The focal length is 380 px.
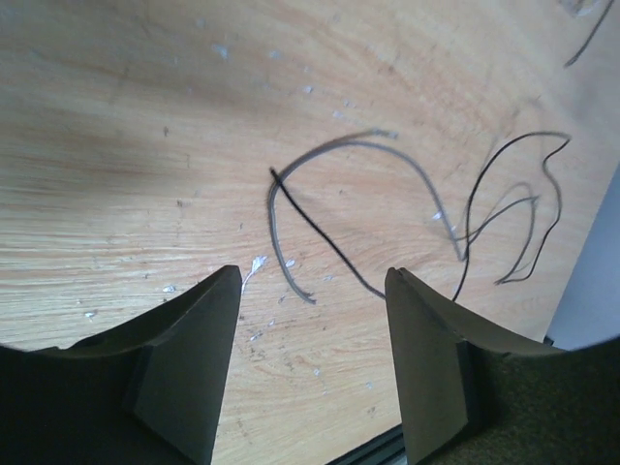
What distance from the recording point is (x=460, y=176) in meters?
0.332

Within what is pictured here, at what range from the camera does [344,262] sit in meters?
0.270

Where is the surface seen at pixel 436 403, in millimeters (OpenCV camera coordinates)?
(29, 39, 85)

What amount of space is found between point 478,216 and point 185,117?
0.310m

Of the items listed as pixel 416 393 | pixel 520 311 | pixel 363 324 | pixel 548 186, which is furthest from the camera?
pixel 520 311

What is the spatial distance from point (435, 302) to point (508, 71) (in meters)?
0.305

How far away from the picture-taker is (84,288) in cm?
16.3

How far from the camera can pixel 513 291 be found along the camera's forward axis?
1.728 ft

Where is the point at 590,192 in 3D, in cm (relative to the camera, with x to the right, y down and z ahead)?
(44.4, -6.5, 59.5)

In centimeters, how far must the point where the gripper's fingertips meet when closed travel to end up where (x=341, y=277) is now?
12.8

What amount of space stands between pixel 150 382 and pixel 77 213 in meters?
0.110

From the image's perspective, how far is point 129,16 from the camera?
0.459 feet

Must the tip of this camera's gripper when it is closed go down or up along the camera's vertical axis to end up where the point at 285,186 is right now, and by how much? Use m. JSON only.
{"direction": "up", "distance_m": 0.044}

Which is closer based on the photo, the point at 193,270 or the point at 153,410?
the point at 153,410

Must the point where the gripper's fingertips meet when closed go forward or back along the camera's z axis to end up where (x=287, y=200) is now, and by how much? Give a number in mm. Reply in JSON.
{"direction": "forward", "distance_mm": 68}

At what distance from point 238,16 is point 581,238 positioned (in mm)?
713

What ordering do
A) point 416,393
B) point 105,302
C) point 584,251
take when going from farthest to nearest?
1. point 584,251
2. point 105,302
3. point 416,393

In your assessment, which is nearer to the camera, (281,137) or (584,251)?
(281,137)

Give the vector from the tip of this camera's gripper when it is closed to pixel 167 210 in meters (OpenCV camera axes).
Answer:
(-0.060, -0.028, 0.025)

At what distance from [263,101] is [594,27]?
0.419 metres

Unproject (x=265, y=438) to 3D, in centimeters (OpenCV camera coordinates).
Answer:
(-3.3, 15.3, 28.2)

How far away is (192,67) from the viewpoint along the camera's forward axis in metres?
0.160

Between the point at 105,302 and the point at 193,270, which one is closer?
the point at 105,302

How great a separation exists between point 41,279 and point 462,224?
13.10 inches

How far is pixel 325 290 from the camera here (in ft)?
0.873

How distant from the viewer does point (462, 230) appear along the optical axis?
0.367 metres

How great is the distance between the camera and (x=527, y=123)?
1.244 feet
